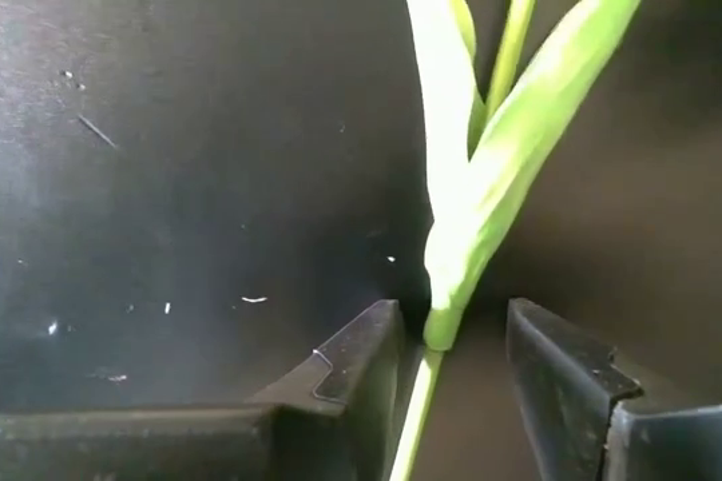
Operator: Compared with the spot now at the image centre, does the leaves at 496,148 slip out of the picture earlier or later when the camera turns left?
Robot: Earlier
Operator: If the camera pans right, will the leaves at 496,148 drift toward the middle of the frame?
Robot: Yes
